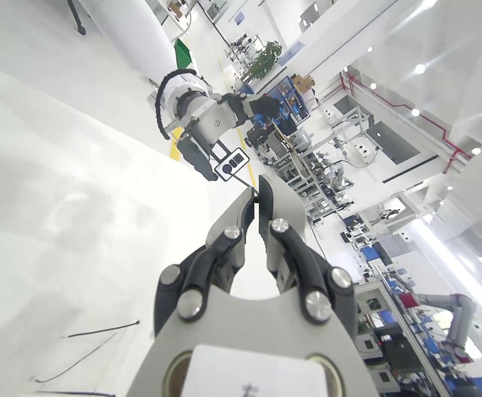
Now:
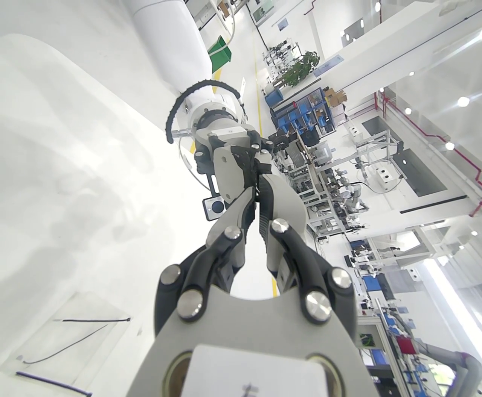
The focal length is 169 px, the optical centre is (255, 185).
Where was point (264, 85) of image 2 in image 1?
[232, 82]
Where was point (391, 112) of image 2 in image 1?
[358, 89]
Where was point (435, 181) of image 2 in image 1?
[408, 147]
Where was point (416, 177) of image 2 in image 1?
[391, 146]
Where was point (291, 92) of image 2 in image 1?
[260, 84]
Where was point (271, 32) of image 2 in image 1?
[229, 28]
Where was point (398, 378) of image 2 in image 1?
[407, 330]
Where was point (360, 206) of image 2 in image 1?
[346, 183]
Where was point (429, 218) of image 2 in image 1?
[409, 182]
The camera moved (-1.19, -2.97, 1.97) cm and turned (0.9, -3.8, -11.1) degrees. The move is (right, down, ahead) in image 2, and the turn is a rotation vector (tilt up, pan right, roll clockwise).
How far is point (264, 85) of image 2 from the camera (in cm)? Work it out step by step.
Same point in image 1: (232, 82)
Lens distortion: small
Corrected for the turn = (232, 82) rotated by (-0.9, 3.8, 11.1) degrees = (263, 84)
Parallax in x = 263 - 264 = -1 px, too small to triangulate
Estimated depth ≈ 598.1 cm
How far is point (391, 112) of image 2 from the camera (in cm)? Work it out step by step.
Same point in image 1: (358, 89)
Lens distortion: small
Corrected for the turn = (358, 89) rotated by (-0.9, 3.8, 11.1) degrees = (390, 111)
Parallax in x = 390 - 391 = -1 px, too small to triangulate
Estimated depth ≈ 624.2 cm
